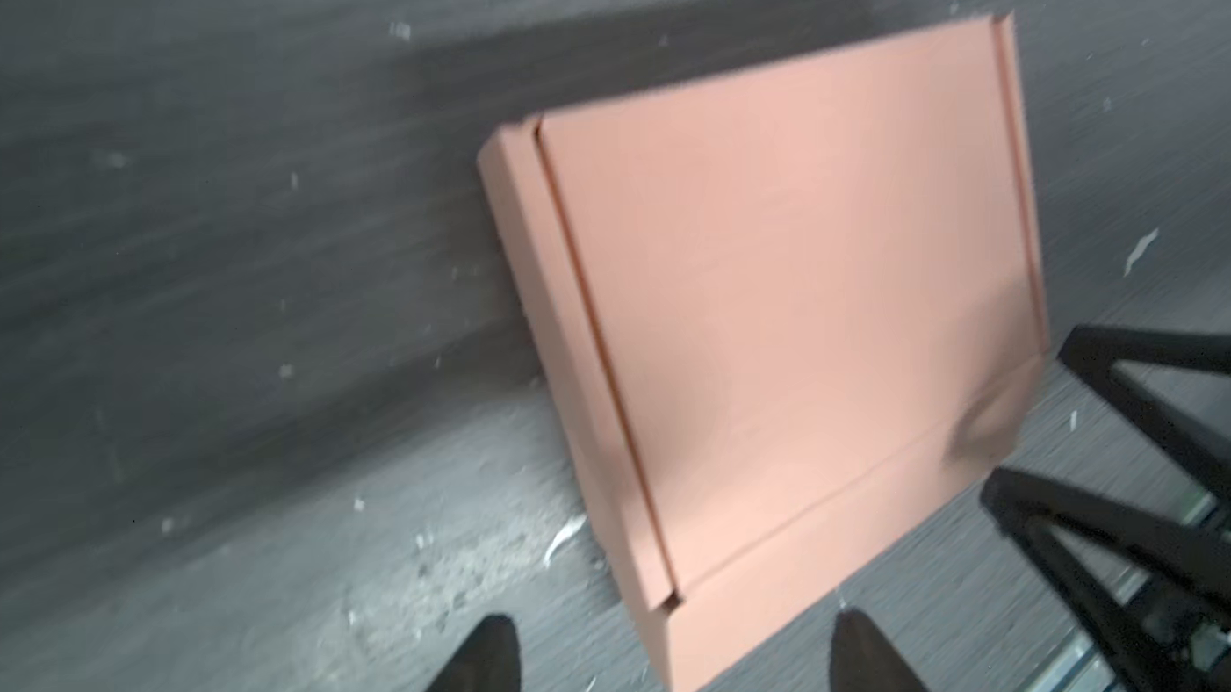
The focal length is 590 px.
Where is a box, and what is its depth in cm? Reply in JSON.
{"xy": [773, 237], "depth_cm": 13.7}
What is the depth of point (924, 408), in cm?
16.5
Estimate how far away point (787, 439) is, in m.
0.143
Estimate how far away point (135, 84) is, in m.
0.116
